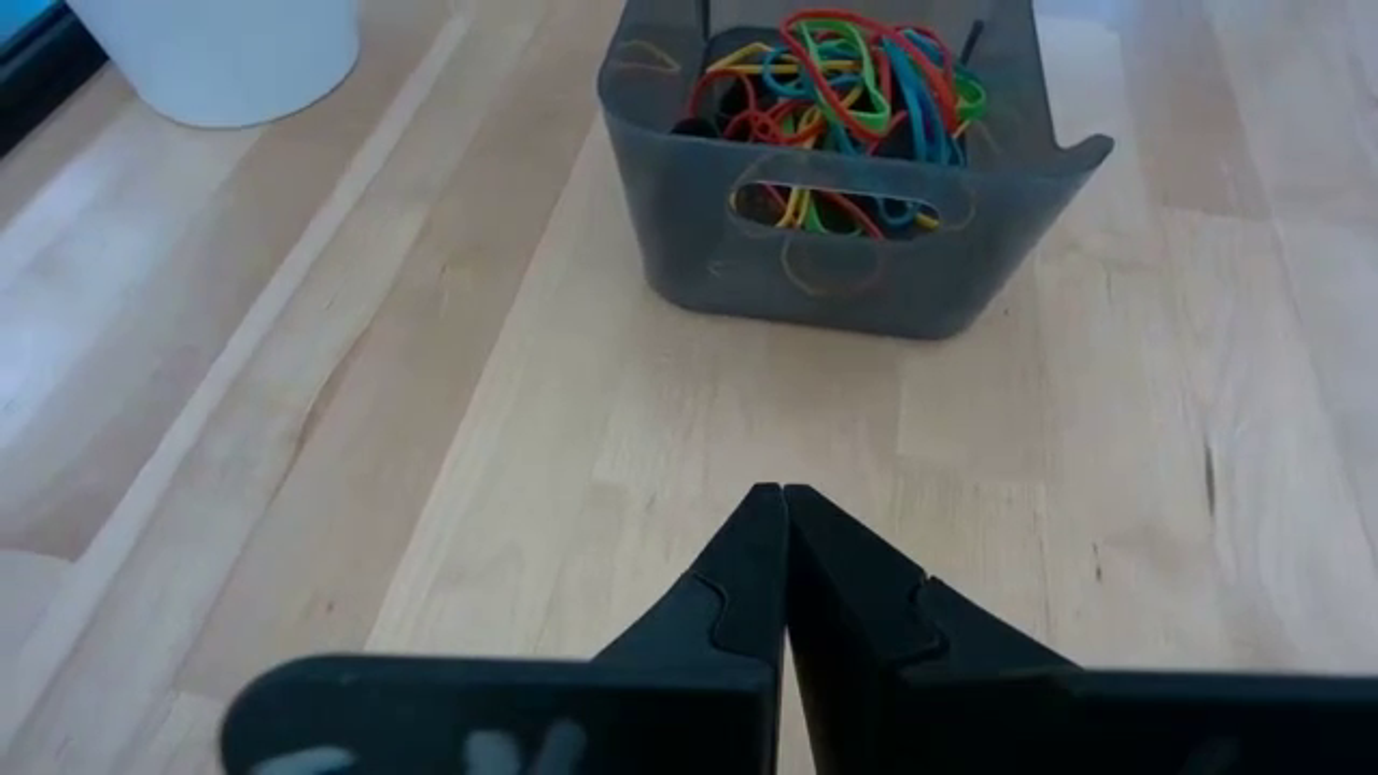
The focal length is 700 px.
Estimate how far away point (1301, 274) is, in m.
0.26
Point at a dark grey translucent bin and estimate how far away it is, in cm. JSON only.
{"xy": [735, 268], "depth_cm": 22.2}
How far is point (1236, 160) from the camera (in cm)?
29.3
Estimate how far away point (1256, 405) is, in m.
0.23
